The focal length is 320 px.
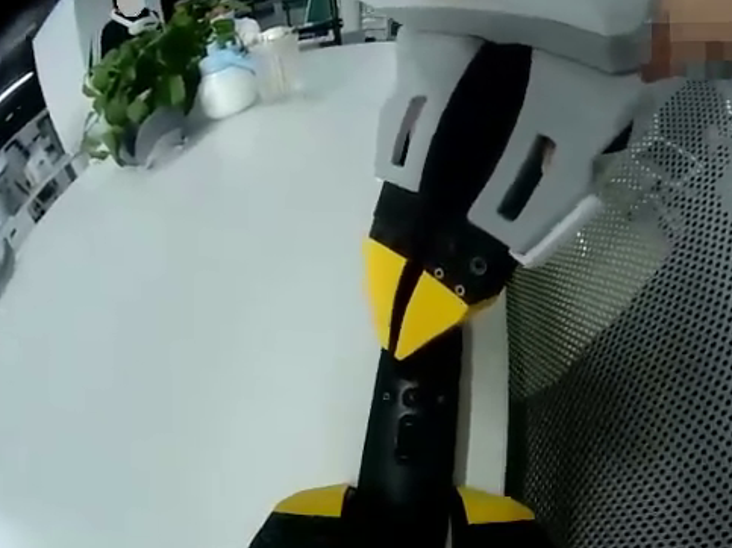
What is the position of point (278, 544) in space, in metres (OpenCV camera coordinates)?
(-0.026, 0.069, 0.060)

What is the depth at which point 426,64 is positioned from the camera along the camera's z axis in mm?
98

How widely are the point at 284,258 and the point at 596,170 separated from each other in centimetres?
19.2

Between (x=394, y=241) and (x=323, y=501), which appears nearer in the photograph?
(x=323, y=501)

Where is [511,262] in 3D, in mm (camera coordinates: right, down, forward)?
(46, -5, 96)

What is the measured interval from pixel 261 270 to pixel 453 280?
14.8 centimetres

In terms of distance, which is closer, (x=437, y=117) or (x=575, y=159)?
(x=575, y=159)

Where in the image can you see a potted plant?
(147, 84)

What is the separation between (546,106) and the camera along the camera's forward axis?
72 mm

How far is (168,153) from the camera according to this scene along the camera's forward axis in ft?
1.438

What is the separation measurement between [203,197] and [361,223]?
0.624ft

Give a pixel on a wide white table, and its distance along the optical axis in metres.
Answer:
(164, 333), 0.191 metres

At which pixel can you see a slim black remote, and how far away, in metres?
[403,462], 0.114 metres

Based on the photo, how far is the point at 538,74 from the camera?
0.230 ft

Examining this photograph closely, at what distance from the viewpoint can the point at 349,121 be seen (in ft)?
1.250

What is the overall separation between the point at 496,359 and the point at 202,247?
236 millimetres

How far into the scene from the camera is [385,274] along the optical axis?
0.129m

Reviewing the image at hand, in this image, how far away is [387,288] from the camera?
13.0cm

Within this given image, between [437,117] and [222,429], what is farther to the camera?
[222,429]

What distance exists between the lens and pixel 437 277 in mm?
112
